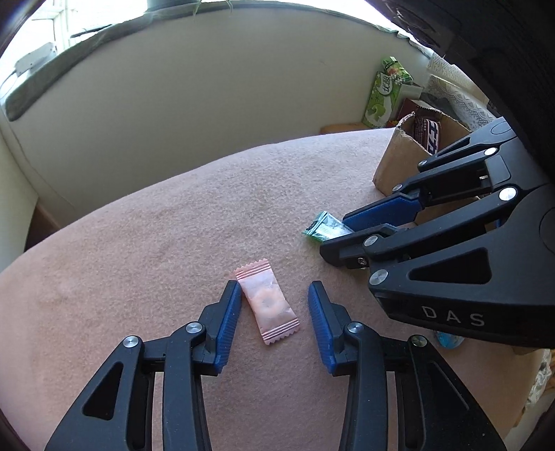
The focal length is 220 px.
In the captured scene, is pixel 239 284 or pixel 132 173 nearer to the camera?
pixel 239 284

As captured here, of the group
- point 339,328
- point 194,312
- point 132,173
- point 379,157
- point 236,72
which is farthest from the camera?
point 132,173

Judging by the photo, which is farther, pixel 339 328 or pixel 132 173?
pixel 132 173

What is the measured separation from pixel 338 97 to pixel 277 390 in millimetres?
794

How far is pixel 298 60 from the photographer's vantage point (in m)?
0.475

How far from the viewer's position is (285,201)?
0.530 ft

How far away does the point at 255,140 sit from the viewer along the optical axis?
63.8 cm

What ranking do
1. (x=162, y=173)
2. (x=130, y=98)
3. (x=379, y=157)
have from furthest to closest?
(x=162, y=173) → (x=130, y=98) → (x=379, y=157)

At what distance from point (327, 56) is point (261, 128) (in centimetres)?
31.6

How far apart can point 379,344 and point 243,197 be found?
134mm

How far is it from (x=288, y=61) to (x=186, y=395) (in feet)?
2.142

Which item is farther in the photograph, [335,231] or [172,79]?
[172,79]

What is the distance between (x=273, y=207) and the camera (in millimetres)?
158

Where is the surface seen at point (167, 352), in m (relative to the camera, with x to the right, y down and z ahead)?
(-0.040, 0.045, 0.061)

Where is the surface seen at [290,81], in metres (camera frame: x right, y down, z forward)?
(0.039, -0.413, 0.524)

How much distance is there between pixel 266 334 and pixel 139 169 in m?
0.573

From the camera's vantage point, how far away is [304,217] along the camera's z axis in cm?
15.3

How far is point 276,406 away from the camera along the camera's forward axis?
85 mm

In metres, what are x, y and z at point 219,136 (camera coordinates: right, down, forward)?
(-0.162, -0.251, 0.560)

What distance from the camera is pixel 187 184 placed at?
169 millimetres

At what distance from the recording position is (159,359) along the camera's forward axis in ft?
0.199

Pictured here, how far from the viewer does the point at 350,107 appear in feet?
2.295

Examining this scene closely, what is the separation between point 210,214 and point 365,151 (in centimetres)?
17.0
